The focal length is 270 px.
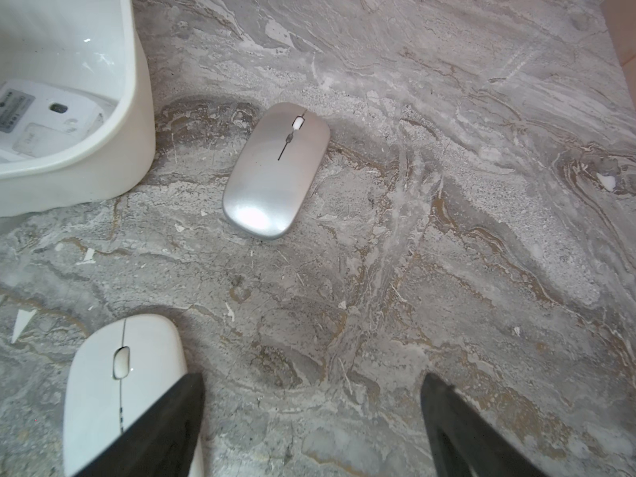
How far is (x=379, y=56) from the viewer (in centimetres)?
27.6

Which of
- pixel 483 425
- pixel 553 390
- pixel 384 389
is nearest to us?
pixel 483 425

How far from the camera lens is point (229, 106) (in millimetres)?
230

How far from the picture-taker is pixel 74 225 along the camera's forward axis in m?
0.18

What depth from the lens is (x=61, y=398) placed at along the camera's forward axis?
158 mm

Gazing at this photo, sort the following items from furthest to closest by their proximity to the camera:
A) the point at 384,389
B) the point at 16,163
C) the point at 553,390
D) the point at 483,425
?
the point at 553,390 > the point at 384,389 > the point at 16,163 > the point at 483,425

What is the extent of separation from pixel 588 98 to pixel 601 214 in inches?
5.55

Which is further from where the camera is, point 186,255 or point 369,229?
point 369,229

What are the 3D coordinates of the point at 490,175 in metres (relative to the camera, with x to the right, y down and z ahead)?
(0.165, -0.057, 0.260)

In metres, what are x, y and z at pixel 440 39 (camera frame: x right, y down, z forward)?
(0.137, -0.208, 0.299)

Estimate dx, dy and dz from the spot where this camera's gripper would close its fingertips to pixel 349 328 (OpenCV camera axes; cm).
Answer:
(2.5, 1.2, 10.3)

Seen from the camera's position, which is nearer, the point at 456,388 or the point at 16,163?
the point at 16,163

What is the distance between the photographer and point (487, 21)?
322mm

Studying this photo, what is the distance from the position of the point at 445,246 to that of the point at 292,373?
15.6 cm

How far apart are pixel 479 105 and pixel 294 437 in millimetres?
330

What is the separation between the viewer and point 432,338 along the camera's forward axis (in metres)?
0.21

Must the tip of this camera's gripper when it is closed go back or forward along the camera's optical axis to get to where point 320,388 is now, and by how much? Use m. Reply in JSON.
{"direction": "forward", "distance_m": 0.088}

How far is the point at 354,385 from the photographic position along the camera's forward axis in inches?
7.42

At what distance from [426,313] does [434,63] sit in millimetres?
247

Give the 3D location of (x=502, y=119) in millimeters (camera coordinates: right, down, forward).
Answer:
(193, -117, 282)

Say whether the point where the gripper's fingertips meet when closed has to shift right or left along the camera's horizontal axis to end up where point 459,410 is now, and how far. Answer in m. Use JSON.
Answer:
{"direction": "right", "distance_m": 0.040}

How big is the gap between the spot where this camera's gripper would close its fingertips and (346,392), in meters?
0.10

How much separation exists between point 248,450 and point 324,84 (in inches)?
11.06

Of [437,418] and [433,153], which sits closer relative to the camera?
[437,418]

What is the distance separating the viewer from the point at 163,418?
7.1cm

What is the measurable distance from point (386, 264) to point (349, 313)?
0.157 feet

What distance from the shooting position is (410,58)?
0.930ft
